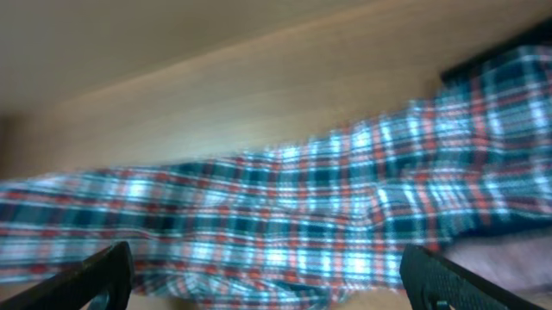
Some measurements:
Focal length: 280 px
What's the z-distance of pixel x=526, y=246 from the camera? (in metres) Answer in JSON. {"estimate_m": 0.247}
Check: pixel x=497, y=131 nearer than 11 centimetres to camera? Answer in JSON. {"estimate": false}
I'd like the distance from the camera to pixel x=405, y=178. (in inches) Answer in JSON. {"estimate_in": 11.8}
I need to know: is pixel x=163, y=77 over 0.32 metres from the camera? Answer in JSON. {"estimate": true}
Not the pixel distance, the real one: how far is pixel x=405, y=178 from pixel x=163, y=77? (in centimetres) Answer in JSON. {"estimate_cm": 42.0}
